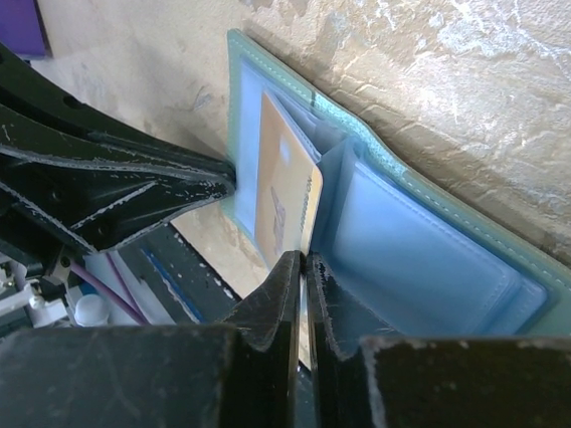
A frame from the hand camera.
The camera's distance to pixel (188, 43) comes out to 20.8 centimetres.
The range from the camera to the credit card at (284, 192) is 15.2 centimetres.
Along the camera's viewing axis, pixel (495, 37) is 9.2 centimetres out.
The camera sees pixel (558, 96) at a depth of 8.5 centimetres.
Pixel (558, 96) lies at a distance from pixel (380, 14) of about 5.5 centimetres.
As the crow flies, the credit card at (284, 192) to pixel (188, 43) is 11.0 centimetres.
Of pixel (380, 14) and pixel (258, 358), the one sitting further away is pixel (380, 14).
